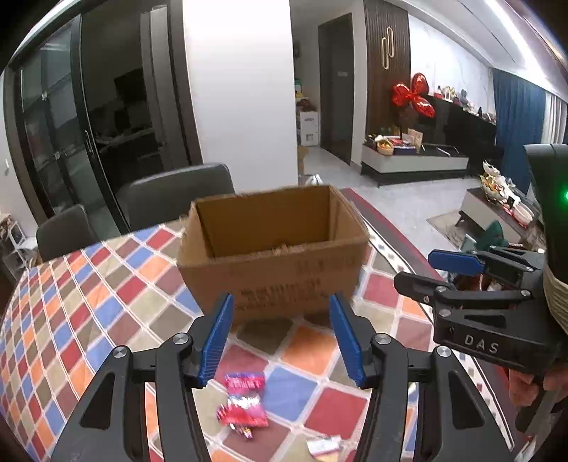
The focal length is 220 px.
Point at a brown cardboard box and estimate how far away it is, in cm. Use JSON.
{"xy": [265, 242], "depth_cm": 40.4}
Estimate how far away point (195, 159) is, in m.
1.16
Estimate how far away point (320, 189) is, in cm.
35.2
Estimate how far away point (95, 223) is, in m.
1.25
